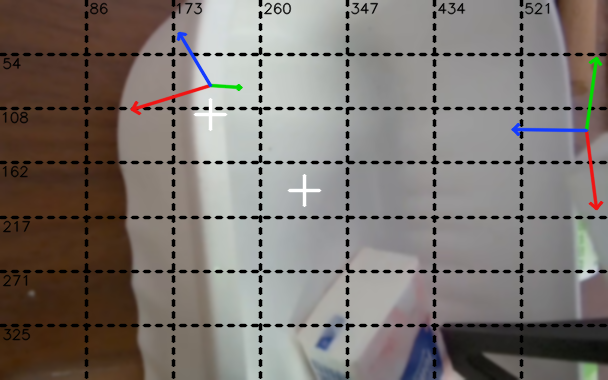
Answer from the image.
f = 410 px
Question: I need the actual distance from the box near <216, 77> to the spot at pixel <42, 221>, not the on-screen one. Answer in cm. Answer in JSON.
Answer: {"estimate_cm": 6.7}

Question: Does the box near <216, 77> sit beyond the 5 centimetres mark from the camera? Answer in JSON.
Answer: {"estimate": true}

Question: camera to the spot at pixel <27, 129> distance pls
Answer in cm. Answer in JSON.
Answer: {"estimate_cm": 9.5}

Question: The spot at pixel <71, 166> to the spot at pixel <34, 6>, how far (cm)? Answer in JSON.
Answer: {"estimate_cm": 4.1}

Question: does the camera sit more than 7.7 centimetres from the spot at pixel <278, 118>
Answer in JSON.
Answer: {"estimate": true}

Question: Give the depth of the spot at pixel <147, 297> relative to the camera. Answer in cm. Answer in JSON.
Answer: {"estimate_cm": 11.0}

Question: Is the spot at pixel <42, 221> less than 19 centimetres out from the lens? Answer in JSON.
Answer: {"estimate": true}

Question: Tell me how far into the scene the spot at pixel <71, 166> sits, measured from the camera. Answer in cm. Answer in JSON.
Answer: {"estimate_cm": 10.4}

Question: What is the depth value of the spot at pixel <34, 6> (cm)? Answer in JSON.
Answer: {"estimate_cm": 9.4}

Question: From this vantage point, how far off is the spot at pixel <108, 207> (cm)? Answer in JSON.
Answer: {"estimate_cm": 11.3}

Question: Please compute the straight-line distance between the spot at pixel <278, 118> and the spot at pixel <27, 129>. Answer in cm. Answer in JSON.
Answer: {"estimate_cm": 8.5}

